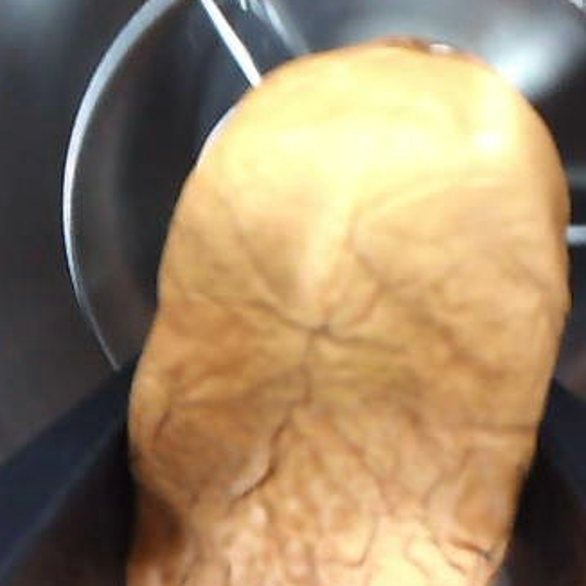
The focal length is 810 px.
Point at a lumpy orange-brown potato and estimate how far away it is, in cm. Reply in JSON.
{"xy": [355, 338], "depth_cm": 7.6}
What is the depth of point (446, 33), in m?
0.144
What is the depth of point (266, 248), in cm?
7.6
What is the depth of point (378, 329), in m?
0.076
